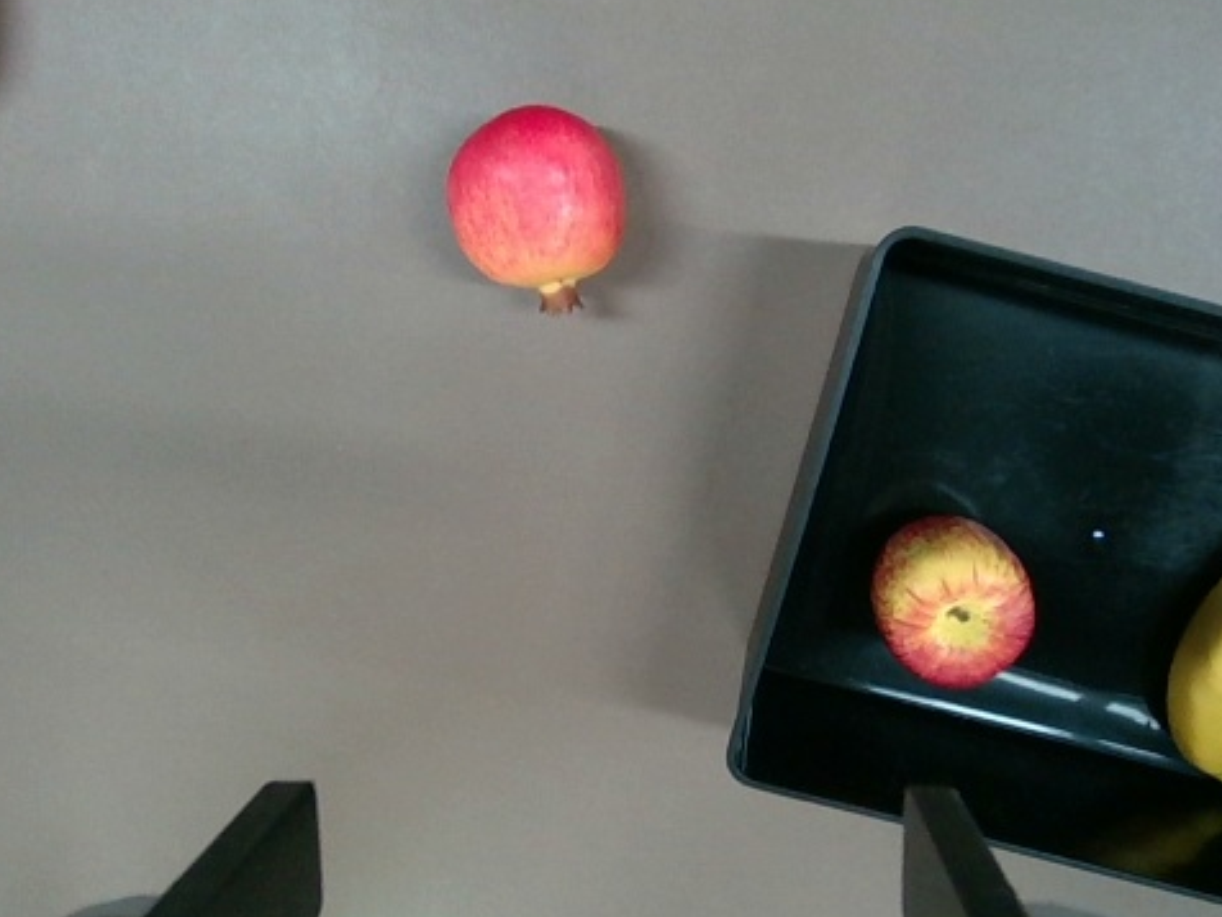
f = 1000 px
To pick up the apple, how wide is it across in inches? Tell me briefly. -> 3.0 inches
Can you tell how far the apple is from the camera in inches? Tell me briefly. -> Depth: 17.2 inches.
